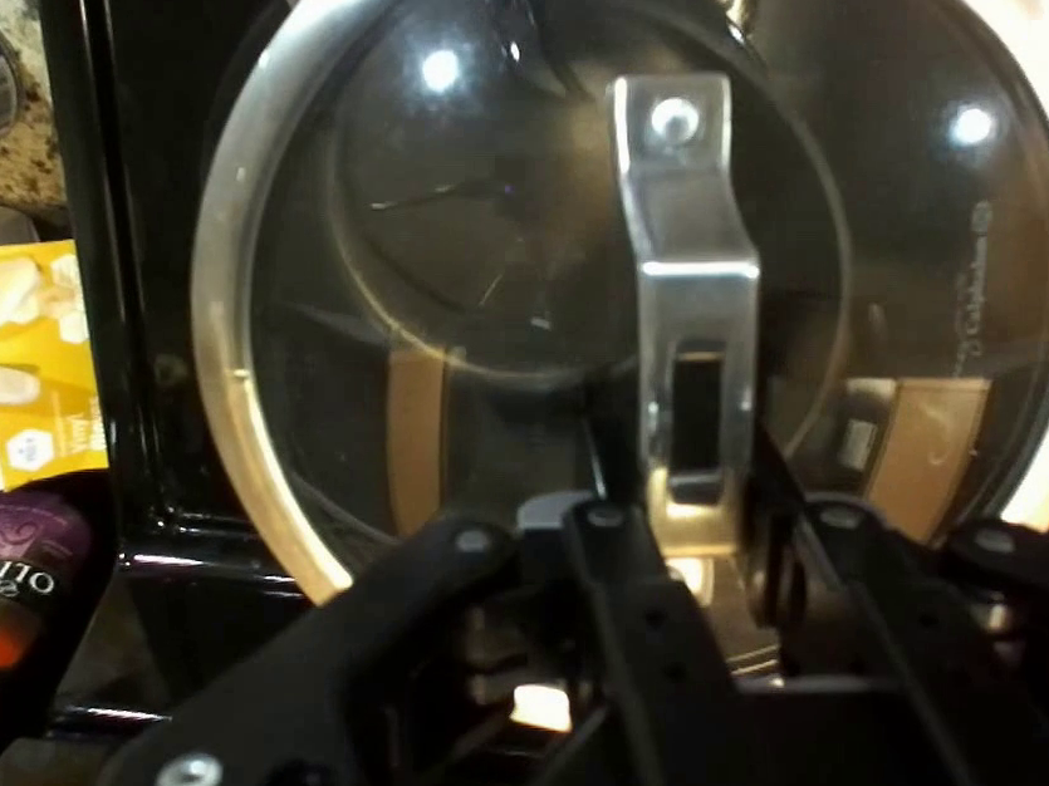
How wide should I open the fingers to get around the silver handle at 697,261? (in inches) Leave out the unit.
0.6
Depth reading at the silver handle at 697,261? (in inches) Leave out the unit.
5.0
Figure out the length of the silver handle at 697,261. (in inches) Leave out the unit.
2.9
